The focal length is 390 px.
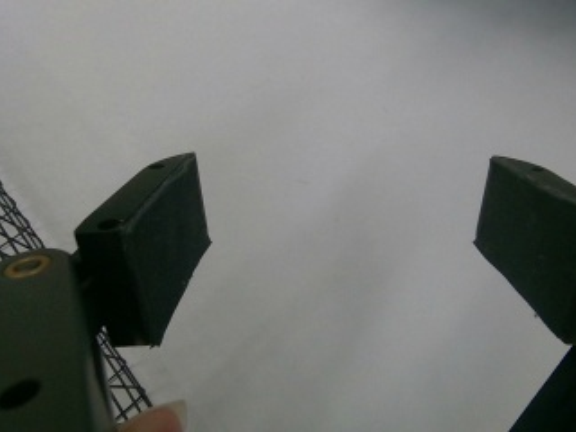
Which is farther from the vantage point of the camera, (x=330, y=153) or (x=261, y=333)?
(x=330, y=153)

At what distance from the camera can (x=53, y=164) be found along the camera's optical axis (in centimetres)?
19.3

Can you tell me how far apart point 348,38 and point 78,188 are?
0.167m

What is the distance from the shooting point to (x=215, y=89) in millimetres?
213

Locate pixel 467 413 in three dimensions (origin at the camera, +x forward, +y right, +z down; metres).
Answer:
(0.146, 0.070, 0.077)

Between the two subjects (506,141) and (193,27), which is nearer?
(506,141)

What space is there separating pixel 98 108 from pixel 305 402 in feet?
0.568

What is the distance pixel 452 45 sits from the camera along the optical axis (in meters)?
0.228

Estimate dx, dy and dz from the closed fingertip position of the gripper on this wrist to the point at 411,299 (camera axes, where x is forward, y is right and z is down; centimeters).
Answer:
(5.8, 4.0, 4.1)

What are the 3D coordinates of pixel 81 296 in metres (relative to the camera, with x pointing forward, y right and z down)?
(0.074, -0.037, 0.014)

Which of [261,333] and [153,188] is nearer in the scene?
[153,188]

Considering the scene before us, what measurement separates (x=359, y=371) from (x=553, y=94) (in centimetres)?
19.1

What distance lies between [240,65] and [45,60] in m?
0.104

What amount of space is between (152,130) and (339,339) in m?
0.136

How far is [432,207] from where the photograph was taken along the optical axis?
183 mm

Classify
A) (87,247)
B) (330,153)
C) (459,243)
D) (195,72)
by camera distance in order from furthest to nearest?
(195,72) → (330,153) → (459,243) → (87,247)

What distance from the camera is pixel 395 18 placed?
237 millimetres

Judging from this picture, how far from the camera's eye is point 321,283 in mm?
169

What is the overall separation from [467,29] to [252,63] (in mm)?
135

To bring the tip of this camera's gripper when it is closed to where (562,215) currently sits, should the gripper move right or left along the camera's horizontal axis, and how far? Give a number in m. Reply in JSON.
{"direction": "right", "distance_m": 0.044}

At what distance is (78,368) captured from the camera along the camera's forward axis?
2.17 inches

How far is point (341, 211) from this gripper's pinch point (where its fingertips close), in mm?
77

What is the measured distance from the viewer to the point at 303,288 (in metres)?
0.168

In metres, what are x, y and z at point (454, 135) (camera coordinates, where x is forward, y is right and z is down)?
(0.200, 0.088, -0.043)

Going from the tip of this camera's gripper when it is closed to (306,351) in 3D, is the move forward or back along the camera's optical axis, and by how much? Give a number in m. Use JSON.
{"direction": "forward", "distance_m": 0.050}

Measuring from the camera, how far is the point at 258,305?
0.165 m

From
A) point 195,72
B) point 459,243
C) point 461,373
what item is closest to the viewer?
point 461,373
